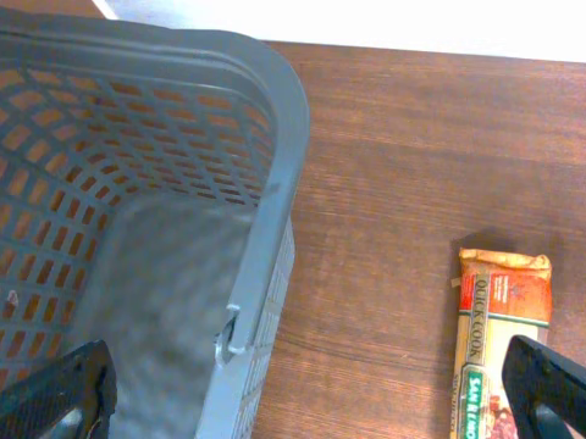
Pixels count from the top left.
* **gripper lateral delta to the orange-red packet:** right 20.3 centimeters
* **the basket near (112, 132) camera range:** 36.5 centimeters
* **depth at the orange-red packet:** 40.9 centimeters
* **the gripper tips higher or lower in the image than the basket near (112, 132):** lower
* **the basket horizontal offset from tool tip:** left 18.4 centimeters
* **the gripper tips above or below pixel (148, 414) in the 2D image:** above
